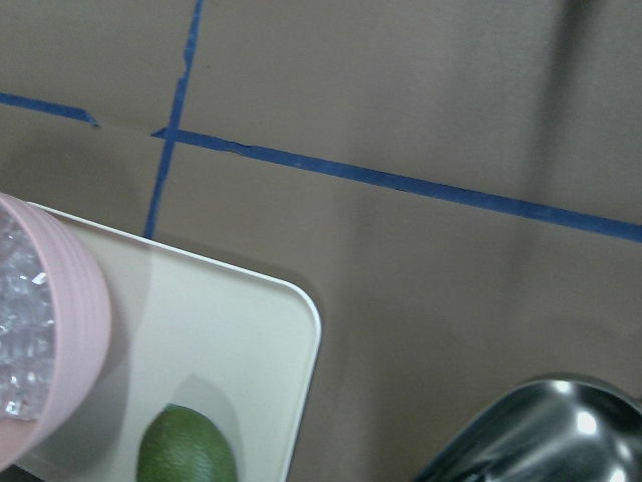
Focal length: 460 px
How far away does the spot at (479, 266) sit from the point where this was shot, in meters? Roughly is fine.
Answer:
0.30
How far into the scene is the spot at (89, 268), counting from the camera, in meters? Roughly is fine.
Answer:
0.33
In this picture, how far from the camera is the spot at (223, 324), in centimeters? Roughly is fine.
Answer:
36
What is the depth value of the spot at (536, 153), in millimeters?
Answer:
295
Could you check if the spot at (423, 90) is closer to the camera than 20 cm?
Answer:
no
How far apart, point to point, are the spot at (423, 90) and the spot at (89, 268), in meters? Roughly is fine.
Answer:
0.26
